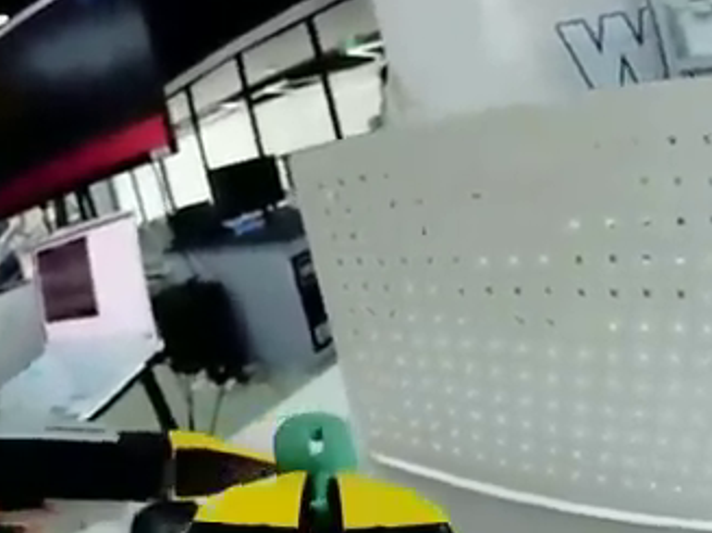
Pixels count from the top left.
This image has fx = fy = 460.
[INFO] the spot at <617, 81> depth from viewpoint: 217 cm.
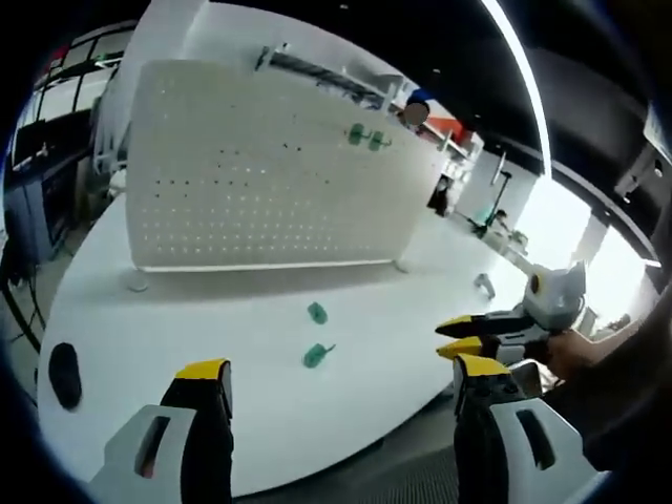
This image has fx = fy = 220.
[INFO] the spot at <263, 377> depth from viewpoint: 26 cm.
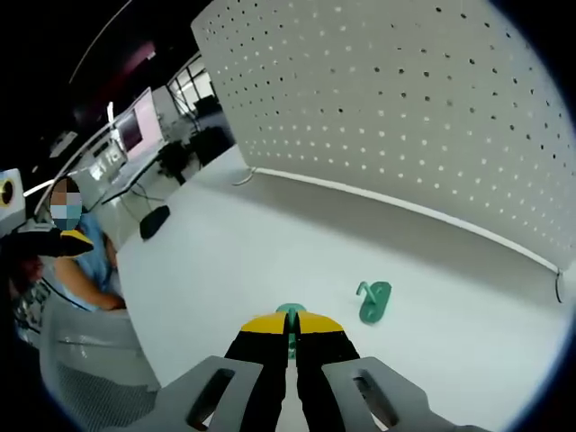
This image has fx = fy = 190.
[INFO] the spot at <157, 235> depth from viewpoint: 35 cm.
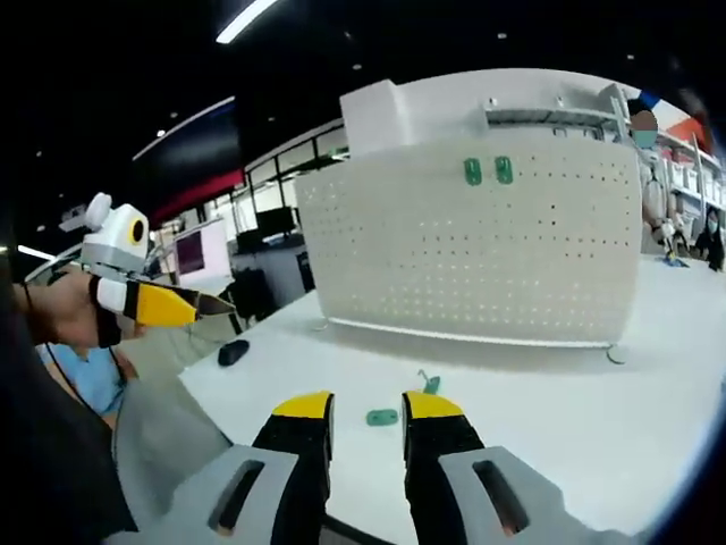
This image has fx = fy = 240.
[INFO] the spot at <399, 89> depth from viewpoint: 231 cm.
